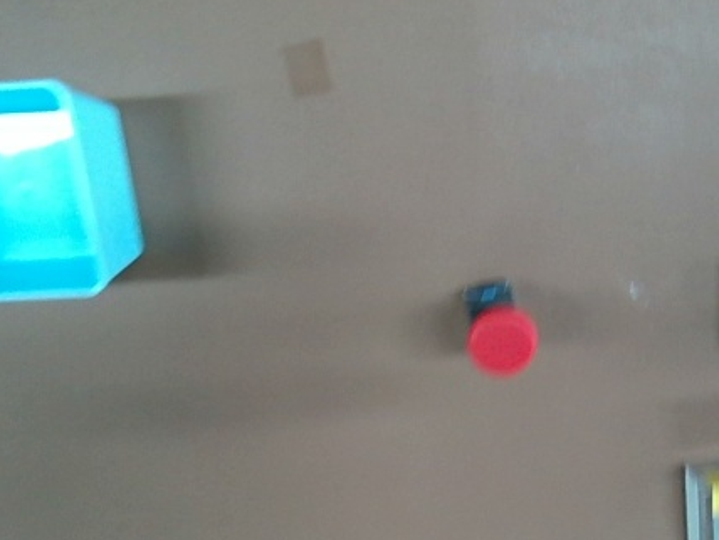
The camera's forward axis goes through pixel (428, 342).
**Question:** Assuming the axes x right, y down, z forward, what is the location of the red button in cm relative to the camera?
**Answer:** (4.0, -0.4, 35.2)

